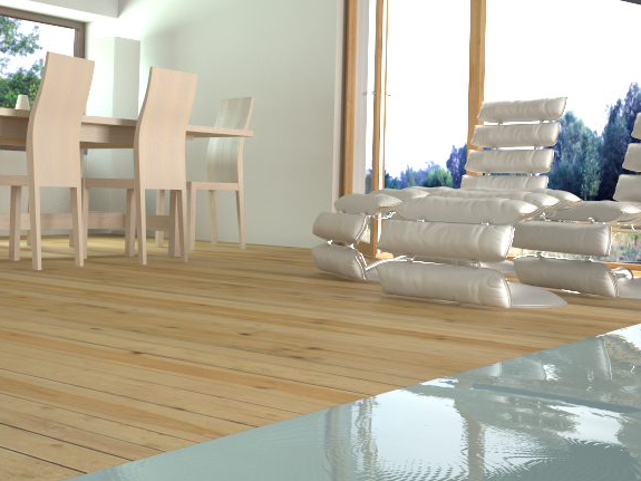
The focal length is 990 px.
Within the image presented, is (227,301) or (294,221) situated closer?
(227,301)

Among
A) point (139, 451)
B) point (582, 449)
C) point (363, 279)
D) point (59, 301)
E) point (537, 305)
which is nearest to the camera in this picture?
point (139, 451)

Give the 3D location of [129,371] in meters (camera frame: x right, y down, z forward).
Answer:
(-0.42, 0.29, 2.17)

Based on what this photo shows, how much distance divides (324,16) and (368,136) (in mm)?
1114

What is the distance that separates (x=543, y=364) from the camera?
2.49 m

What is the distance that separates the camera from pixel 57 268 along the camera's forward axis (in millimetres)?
4637

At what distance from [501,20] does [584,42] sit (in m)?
0.56

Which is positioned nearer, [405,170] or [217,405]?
[217,405]

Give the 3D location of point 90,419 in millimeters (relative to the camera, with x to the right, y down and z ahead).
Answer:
(-399, 310, 1715)

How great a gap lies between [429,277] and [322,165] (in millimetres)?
3260

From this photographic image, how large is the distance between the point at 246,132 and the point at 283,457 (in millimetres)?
4498

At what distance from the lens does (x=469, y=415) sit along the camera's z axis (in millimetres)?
1884

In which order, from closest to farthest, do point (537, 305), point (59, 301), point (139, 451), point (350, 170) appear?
point (139, 451) < point (59, 301) < point (537, 305) < point (350, 170)

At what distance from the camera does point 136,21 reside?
7.87 m

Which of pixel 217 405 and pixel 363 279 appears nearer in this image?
pixel 217 405

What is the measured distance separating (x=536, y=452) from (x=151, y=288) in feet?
8.11

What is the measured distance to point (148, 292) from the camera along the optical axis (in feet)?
12.2

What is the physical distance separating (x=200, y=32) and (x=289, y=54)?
2.92ft

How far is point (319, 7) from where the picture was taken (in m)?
6.84

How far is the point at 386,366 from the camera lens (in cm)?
236

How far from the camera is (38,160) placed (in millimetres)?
4524

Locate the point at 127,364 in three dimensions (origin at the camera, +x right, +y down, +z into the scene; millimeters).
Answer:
(-439, 282, 2245)

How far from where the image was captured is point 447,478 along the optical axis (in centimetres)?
147
